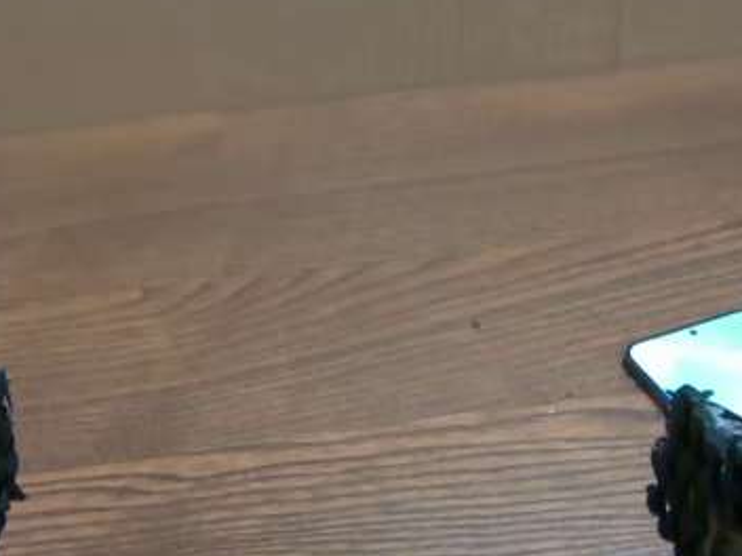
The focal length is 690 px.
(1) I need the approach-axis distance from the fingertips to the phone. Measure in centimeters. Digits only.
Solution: 17.3
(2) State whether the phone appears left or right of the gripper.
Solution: right
